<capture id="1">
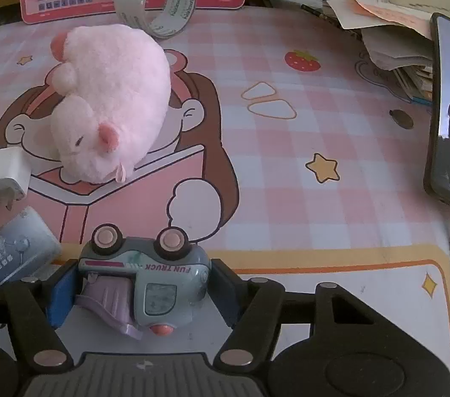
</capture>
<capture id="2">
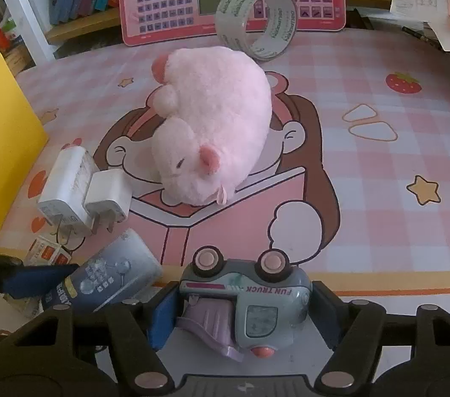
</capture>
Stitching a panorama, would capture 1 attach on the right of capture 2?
yes

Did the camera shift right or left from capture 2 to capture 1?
right

